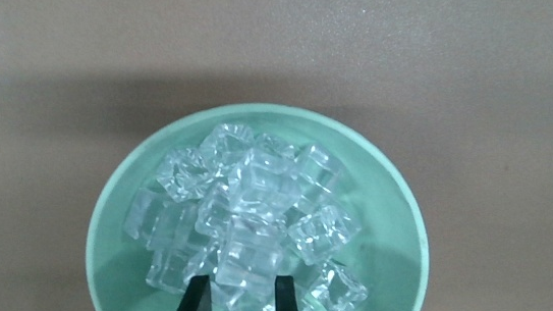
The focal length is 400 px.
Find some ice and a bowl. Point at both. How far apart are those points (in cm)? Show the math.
Ice: pixel (227, 143), depth ≈ 17.0 cm
Bowl: pixel (385, 255), depth ≈ 17.6 cm
Difference in the image plane ≈ 8.6 cm
Depth difference = 17.6 - 17.0 = 0.6 cm
Distance = √(difference in the image plane² + depth difference²) = √(8.6² + 0.6²) = 8.6 cm
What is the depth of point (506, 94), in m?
0.191
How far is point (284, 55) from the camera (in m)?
0.189
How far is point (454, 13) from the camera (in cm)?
18.4
